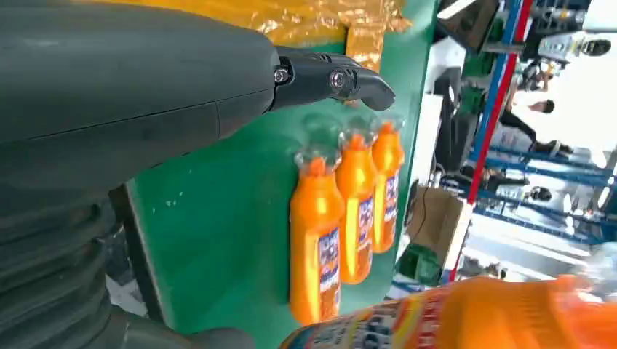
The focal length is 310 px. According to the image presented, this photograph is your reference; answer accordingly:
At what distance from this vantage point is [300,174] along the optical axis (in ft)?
1.39

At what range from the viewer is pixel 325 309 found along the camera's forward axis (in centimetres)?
48.9

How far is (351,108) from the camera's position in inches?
21.04

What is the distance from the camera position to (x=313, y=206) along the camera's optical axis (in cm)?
42.2

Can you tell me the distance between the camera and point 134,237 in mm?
254

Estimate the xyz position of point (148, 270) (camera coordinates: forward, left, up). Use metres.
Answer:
(0.271, 0.144, -0.083)

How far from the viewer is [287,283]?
48.9cm

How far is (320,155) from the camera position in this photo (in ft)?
1.35

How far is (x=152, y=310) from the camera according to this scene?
29.2 cm

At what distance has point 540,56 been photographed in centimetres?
320.0
